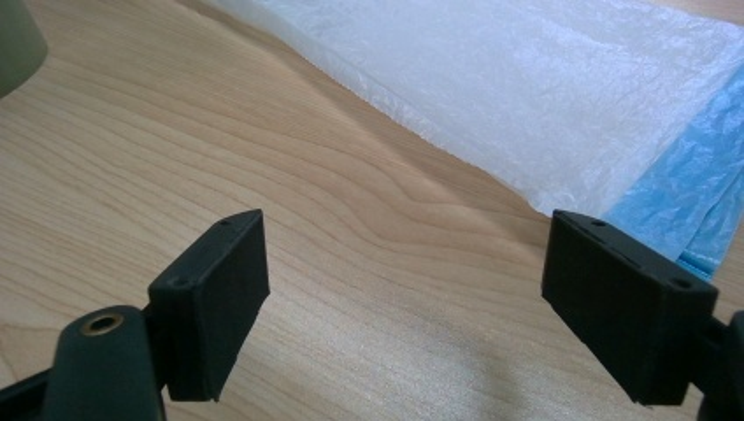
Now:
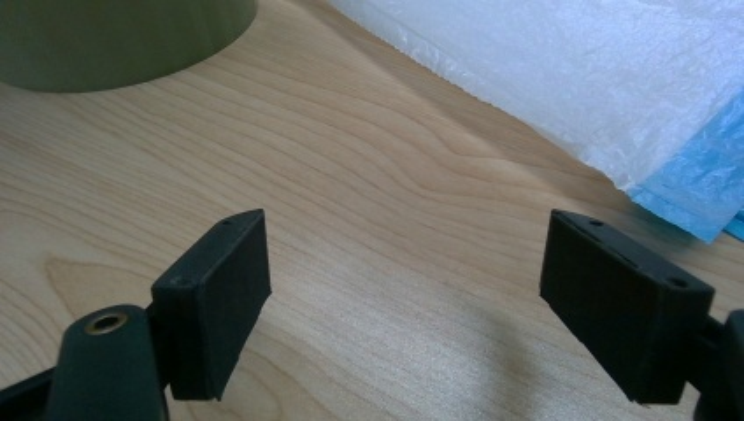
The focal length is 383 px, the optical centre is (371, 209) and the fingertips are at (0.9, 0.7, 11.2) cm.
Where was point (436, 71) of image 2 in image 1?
[394, 118]
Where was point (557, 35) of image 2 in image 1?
[514, 76]
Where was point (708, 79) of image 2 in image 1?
[655, 118]
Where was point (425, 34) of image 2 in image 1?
[384, 81]
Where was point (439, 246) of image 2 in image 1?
[394, 298]
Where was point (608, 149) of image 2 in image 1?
[558, 194]
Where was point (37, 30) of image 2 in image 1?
out of view
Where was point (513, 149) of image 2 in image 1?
[470, 194]
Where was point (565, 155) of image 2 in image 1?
[520, 199]
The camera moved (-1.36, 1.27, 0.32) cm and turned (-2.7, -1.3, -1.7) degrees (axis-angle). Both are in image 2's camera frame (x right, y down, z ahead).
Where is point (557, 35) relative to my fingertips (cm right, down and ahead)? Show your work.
Match in image 1: (514, 76)
Lens distortion: small
Corrected for the turn = (514, 76) rotated by (2.7, 1.3, 1.7) degrees = (531, 59)
Disparity in x = 531 - 557 = -26 px
Pixels from centre = 531 - 371 = 160 px
Depth = (focal length * move right - pixels from centre * move ahead) / disparity = (383 * (-1.36) - 160 * 0.32) / (-26) = (-520.88 - 51.2) / (-26) = -572.08 / (-26) = 22.0 cm
Right of the camera: about 10.8 cm
Down from the camera: about -10.1 cm
Offset = (right, down, depth) - fingertips = (10.8, -10.1, 22.0) - (0.9, 0.7, 11.2) = (9.9, -10.8, 10.8) cm
Would the fingertips close on that exact spot? no
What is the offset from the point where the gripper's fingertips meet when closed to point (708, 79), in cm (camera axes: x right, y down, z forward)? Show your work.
Match in image 1: (655, 118)
Lens distortion: small
Corrected for the turn = (655, 118) rotated by (2.7, 1.3, 1.7) degrees = (675, 106)
Disparity in x = 675 - 708 = -33 px
Pixels from centre = 675 - 371 = 304 px
Depth = (focal length * move right - pixels from centre * move ahead) / disparity = (383 * (-1.36) - 304 * 0.32) / (-33) = (-520.88 - 97.28) / (-33) = -618.16 / (-33) = 18.7 cm
Right of the camera: about 16.6 cm
Down from the camera: about -6.4 cm
Offset = (right, down, depth) - fingertips = (16.6, -6.4, 18.7) - (0.9, 0.7, 11.2) = (15.7, -7.1, 7.5) cm
Would the fingertips close on that exact spot? no
